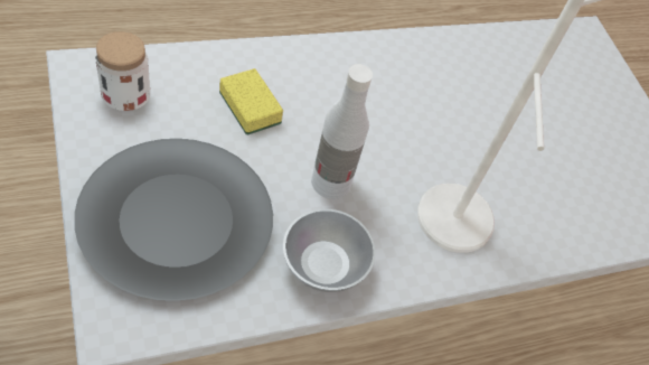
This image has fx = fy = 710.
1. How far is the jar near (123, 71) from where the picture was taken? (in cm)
101.4 cm
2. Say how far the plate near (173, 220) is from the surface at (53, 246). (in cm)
110.2 cm
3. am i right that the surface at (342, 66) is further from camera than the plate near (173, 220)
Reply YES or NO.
YES
